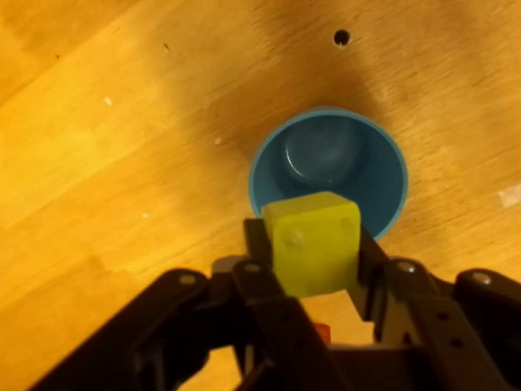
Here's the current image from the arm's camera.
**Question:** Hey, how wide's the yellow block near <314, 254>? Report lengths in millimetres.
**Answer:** 29 millimetres

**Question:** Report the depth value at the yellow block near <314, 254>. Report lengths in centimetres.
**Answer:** 14.4 centimetres

